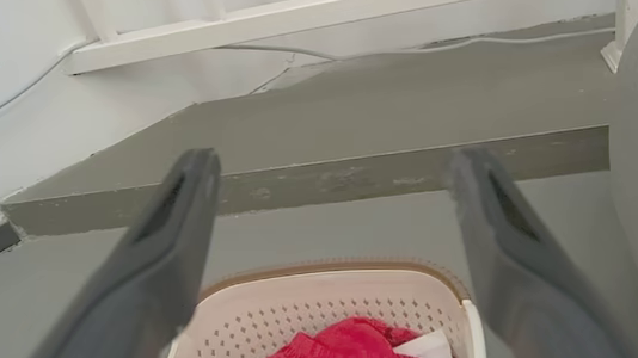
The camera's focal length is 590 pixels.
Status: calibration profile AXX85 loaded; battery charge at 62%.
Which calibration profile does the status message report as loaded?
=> The loaded calibration profile is AXX85.
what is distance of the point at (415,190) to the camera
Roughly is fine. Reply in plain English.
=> Around 0.83 meters.
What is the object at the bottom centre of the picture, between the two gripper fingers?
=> A laundry basket
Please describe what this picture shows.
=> The picture shows two dark gripper fingers above a cream basket holding red and white fabric, with a grey ledge and a white wall behind it.
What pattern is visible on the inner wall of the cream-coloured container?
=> Rows of small holes
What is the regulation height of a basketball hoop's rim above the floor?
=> The rim of a regulation basketball hoop is 10 feet, or about 3.05 metres, above the floor.
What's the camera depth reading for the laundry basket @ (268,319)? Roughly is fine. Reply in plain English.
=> The laundry basket @ (268,319) sits about 0.62 meters away.
